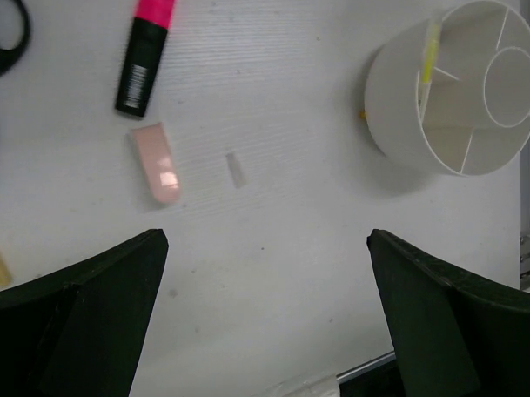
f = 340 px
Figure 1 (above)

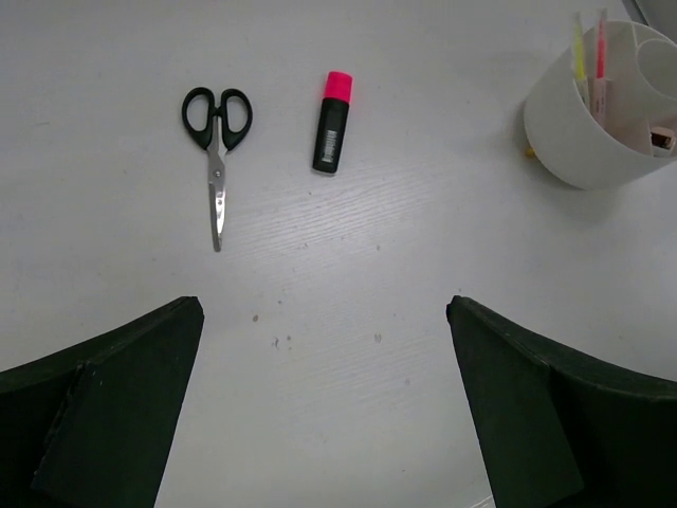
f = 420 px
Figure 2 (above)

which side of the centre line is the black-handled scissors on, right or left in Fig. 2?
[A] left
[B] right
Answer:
A
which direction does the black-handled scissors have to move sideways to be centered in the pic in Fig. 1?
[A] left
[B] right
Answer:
B
